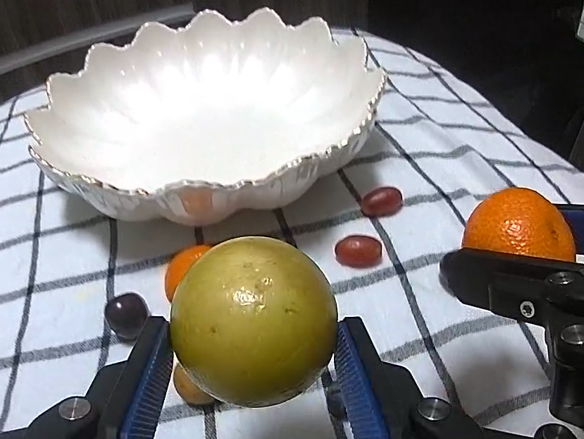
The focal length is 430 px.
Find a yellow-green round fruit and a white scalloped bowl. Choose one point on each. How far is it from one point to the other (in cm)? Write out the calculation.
Yellow-green round fruit: pixel (256, 305), depth ~ 10.2 cm
White scalloped bowl: pixel (208, 120), depth ~ 38.3 cm
Difference in the image plane ~ 11.6 cm
Depth difference = 38.3 - 10.2 = 28.1 cm
Total distance = sqrt(difference in the image plane**2 + depth difference**2) = sqrt(11.6**2 + 28.1**2) = 30.4 cm
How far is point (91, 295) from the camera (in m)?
0.262
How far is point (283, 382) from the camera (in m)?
0.103
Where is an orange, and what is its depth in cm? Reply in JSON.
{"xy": [518, 222], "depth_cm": 12.0}
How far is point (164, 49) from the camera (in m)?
0.415
